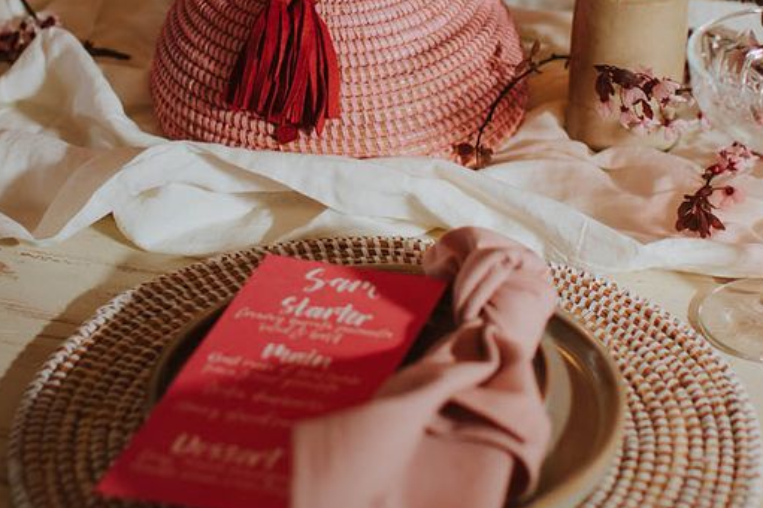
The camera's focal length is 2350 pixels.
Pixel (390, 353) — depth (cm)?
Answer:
It's about 117.1 centimetres away.
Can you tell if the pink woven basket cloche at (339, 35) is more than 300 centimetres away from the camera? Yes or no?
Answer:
No
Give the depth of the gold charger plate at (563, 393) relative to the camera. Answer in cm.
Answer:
Depth: 116.1 centimetres.
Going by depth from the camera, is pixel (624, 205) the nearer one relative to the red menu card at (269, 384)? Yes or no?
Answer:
No
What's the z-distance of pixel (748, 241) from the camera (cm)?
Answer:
The camera is 130.9 centimetres from pixel (748, 241).
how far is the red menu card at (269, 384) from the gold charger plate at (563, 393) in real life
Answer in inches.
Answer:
Somewhere around 5.7 inches.
